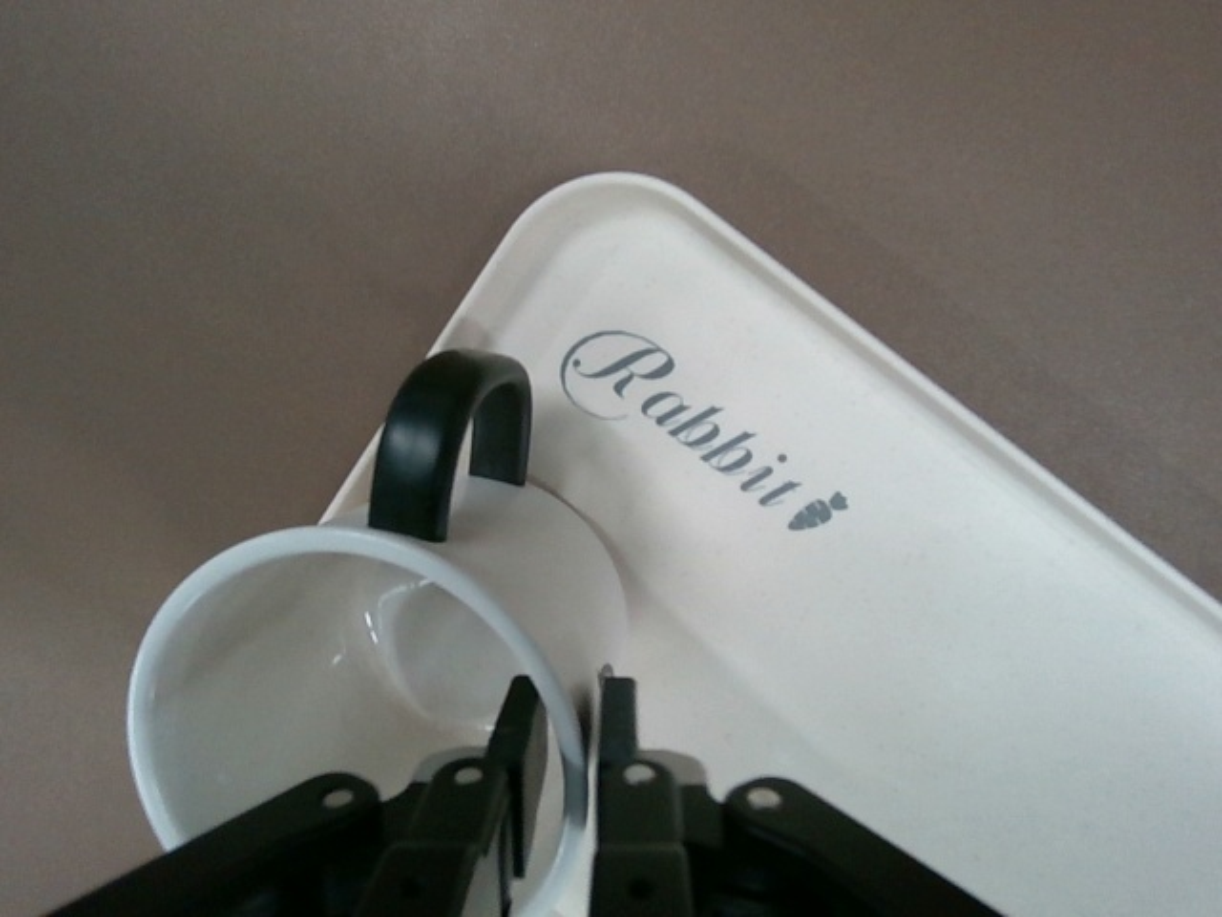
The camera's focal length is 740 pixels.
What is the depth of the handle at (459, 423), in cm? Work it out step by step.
True span ≈ 4.2 cm
Opposite edges: (436, 540), (474, 349)
Span in pixels = √((474 - 436)² + (540 - 349)²) = 195 px
Distance = focal length · true span / span in pixels = 740 · 4.2 / 195 = 15.9 cm
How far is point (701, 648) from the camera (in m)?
0.216
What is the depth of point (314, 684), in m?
0.190
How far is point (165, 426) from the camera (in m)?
0.235
